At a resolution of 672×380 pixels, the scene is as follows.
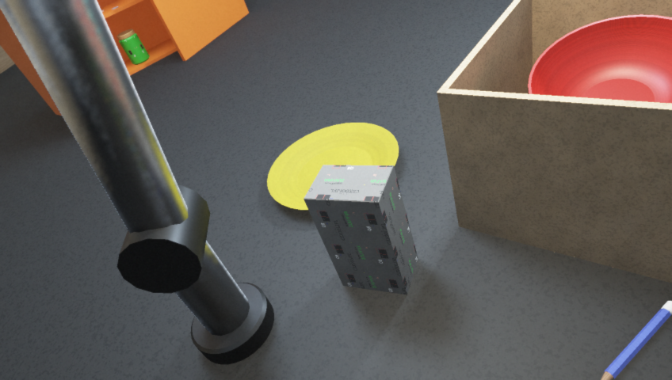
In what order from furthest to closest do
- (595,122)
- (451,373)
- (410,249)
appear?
1. (410,249)
2. (451,373)
3. (595,122)

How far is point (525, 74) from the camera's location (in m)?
0.695

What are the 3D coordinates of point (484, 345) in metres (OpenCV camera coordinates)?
(0.165, 0.173, 0.486)

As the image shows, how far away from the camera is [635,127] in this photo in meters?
0.390

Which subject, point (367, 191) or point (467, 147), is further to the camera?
point (467, 147)

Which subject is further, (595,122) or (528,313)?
(528,313)

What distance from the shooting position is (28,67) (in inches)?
54.04

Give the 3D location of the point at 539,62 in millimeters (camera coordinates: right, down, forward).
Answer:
(250, -156, 537)

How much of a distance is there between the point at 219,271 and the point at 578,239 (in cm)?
42.5

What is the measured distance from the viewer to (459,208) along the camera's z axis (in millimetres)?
600

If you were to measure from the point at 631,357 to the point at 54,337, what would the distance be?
0.788 meters

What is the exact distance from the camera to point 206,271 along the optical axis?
501 millimetres

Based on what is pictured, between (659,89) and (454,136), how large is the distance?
23.5 centimetres

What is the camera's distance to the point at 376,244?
1.685 feet

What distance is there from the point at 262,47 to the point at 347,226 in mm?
1107

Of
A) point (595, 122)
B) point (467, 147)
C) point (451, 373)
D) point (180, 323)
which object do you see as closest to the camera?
point (595, 122)

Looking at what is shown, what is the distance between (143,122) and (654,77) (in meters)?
0.561

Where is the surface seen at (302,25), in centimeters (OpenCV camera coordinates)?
(-11.6, -56.4, 150.1)

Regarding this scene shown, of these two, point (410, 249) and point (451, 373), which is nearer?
point (451, 373)

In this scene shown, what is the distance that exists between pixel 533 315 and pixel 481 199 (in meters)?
0.151

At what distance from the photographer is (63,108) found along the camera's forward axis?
1.171 feet

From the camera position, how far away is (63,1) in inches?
12.32

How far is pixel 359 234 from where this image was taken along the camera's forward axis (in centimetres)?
51.2
